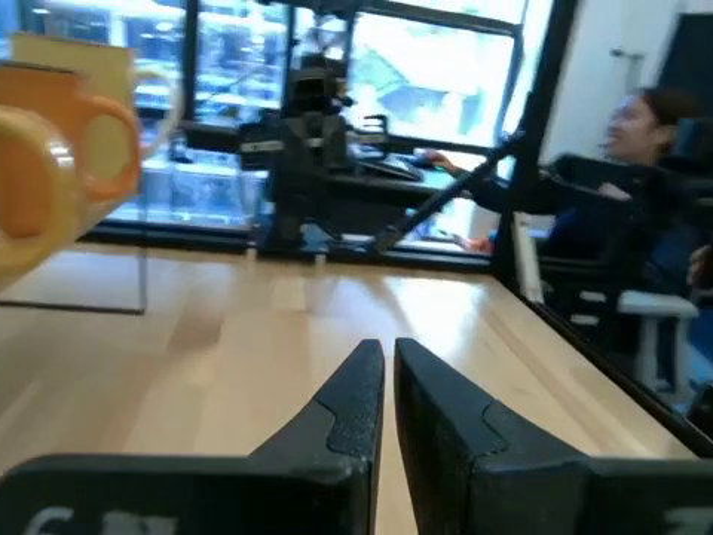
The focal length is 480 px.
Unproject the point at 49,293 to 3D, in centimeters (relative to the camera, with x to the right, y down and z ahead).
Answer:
(-35.5, 3.0, 54.0)

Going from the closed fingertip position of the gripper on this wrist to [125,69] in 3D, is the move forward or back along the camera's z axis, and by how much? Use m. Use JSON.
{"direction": "forward", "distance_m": 0.270}

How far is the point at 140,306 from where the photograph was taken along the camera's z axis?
0.542m

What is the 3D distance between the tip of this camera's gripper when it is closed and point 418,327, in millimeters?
504

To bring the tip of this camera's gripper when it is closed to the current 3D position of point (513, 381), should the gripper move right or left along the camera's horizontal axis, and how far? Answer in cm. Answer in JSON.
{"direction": "right", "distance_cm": 15.7}

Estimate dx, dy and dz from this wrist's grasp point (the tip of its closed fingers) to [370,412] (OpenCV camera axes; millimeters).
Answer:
(-4, 1, -40)

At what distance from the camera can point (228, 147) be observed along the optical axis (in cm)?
124.9

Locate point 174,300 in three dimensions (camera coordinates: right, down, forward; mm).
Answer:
(-221, 40, 573)

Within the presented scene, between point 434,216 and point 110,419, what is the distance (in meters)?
0.575

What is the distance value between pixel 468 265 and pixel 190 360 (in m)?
0.523

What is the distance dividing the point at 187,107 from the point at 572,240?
991 mm

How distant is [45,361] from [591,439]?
19.31 inches

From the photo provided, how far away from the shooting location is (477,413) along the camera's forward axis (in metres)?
0.070

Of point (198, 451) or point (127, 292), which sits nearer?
point (198, 451)

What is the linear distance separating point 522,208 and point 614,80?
7.557ft

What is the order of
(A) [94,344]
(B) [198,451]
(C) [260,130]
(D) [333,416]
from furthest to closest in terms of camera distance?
(C) [260,130], (A) [94,344], (B) [198,451], (D) [333,416]

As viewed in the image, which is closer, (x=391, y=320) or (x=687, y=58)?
(x=391, y=320)

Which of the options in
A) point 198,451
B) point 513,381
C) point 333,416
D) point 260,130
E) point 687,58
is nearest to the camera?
point 333,416

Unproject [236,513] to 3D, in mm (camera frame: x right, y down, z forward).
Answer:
(-9, 18, 35)

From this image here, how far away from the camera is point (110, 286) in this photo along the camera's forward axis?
588mm

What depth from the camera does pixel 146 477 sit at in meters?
0.034

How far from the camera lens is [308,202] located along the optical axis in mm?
743

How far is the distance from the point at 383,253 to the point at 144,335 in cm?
42.3

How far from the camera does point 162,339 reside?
480 millimetres

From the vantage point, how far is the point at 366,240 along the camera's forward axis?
826mm

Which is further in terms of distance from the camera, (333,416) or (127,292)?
(127,292)

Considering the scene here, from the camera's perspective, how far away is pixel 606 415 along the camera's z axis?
47.1 centimetres
